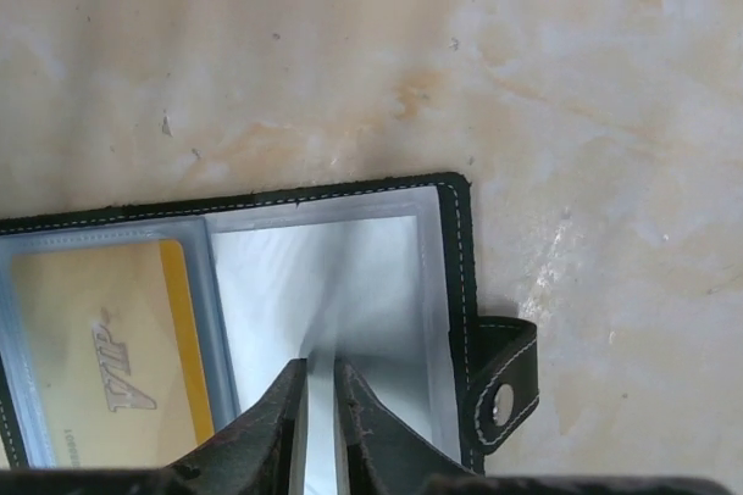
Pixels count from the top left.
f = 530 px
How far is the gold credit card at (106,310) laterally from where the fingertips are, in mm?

63 mm left.

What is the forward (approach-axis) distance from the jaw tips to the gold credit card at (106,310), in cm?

1.7 cm.

